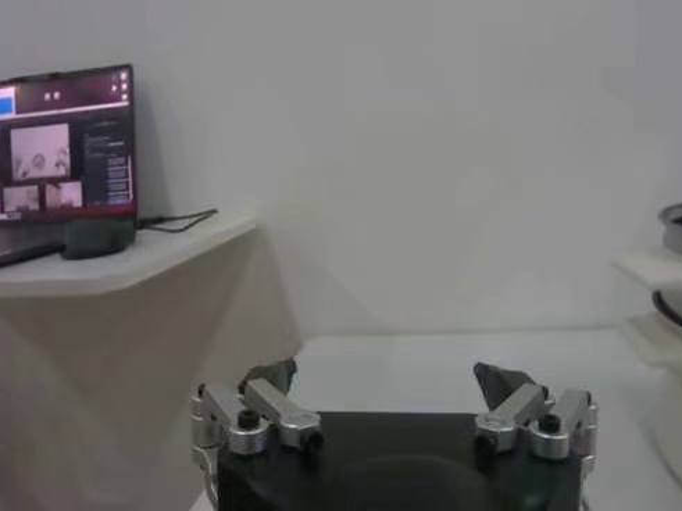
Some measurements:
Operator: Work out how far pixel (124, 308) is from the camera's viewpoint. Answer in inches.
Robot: I'd say 33.5 in.
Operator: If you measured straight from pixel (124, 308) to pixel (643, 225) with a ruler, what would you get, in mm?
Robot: ~869 mm
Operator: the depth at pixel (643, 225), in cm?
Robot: I'd estimate 62.6 cm.
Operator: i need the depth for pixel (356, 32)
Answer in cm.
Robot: About 66.4 cm from the camera.
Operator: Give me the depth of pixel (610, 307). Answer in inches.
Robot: Depth: 26.0 in.
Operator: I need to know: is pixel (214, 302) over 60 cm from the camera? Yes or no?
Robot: yes
